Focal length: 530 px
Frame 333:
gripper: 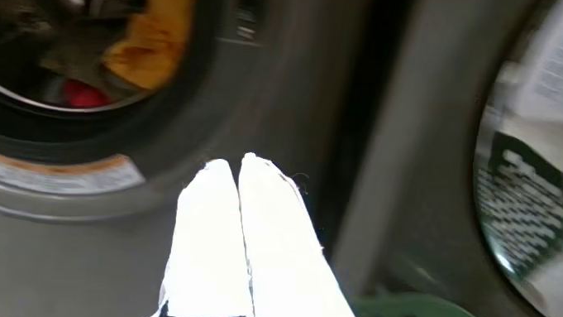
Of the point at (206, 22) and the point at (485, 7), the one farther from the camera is the point at (206, 22).
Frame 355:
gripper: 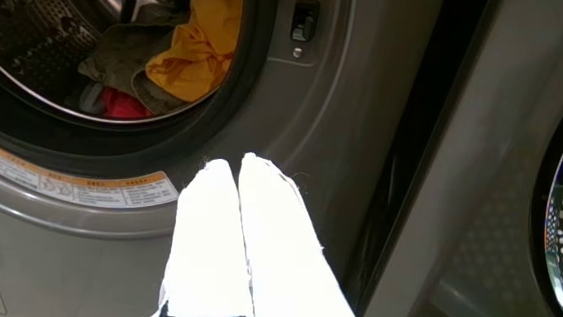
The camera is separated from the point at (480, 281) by 51 centimeters.
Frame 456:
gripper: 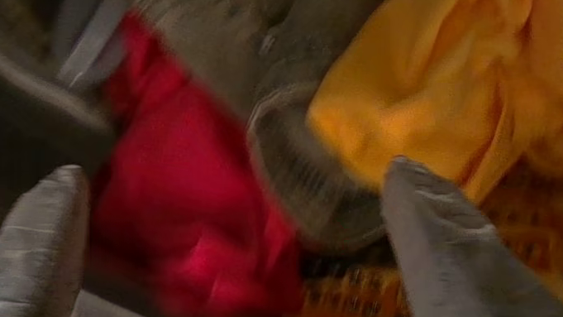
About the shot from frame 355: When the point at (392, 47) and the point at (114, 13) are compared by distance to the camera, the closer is the point at (392, 47).
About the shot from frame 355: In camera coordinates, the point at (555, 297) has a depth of 48 centimeters.
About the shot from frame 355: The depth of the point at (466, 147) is 44 centimeters.
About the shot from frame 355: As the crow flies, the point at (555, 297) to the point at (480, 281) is 6 centimeters.
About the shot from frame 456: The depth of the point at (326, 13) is 23 centimeters.
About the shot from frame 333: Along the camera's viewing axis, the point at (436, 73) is 44 centimeters out.
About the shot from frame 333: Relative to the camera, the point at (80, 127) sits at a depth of 60 centimeters.
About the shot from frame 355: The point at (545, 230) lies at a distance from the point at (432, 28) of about 18 centimeters.
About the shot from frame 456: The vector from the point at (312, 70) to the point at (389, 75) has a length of 3 centimeters.
